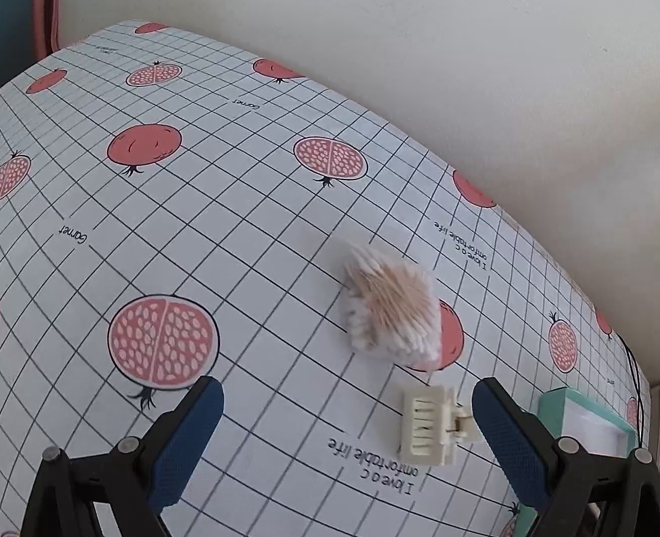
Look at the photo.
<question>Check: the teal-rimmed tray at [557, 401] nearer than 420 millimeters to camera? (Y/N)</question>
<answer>Y</answer>
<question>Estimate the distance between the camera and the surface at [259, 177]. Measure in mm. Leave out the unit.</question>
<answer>247</answer>
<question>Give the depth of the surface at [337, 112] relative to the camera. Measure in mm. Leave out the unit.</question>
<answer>329</answer>
